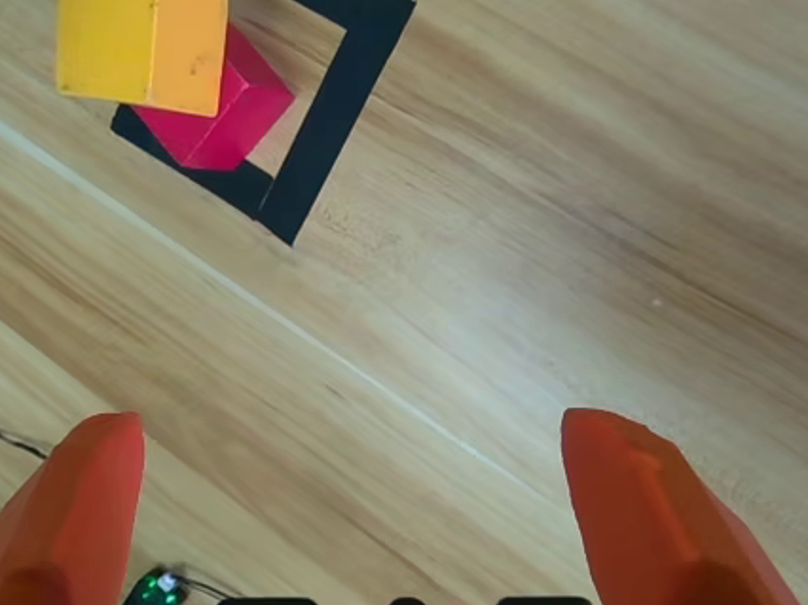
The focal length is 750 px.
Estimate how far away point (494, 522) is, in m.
0.30
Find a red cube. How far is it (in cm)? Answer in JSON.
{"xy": [203, 143], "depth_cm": 27.0}
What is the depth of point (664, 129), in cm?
24.6
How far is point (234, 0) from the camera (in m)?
0.29
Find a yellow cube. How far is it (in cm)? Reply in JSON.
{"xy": [141, 23], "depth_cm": 22.3}
